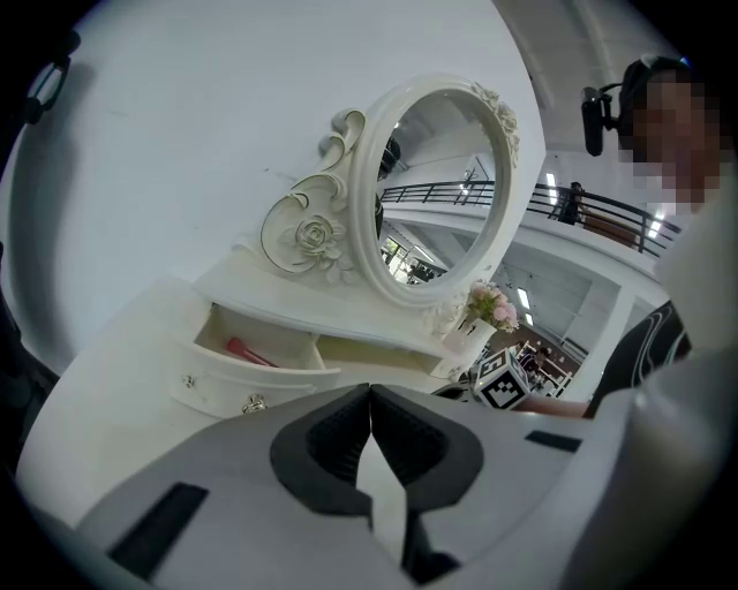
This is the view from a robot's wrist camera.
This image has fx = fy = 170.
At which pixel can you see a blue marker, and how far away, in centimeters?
not in view

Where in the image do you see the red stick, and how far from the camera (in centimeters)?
[247, 352], 20.4 centimeters

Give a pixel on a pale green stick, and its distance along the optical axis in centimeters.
not in the image

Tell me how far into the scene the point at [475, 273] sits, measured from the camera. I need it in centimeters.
52.1

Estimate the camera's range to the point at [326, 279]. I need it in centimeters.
34.1

